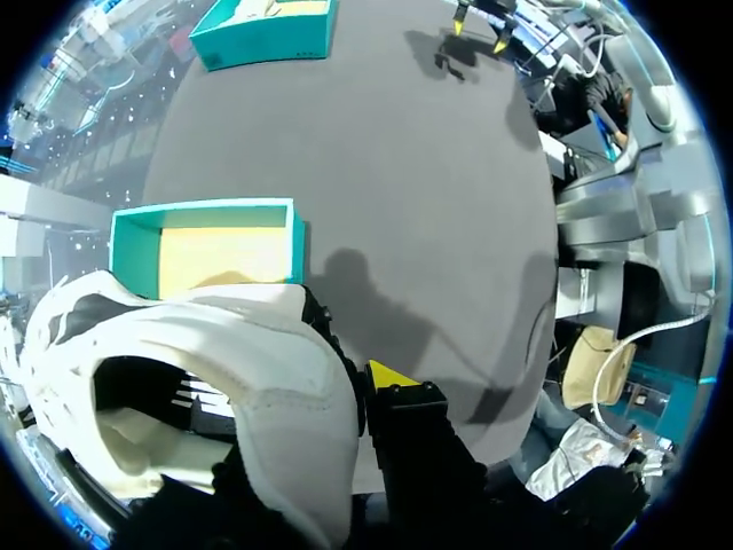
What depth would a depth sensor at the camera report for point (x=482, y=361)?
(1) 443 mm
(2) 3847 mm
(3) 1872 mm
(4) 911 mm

1

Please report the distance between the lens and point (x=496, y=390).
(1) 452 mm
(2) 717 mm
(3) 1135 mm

1

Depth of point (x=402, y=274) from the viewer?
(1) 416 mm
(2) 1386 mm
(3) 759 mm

1

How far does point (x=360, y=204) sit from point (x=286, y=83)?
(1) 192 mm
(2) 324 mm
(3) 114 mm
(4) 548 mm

2

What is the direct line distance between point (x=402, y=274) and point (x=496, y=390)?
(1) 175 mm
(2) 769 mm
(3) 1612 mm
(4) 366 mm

4

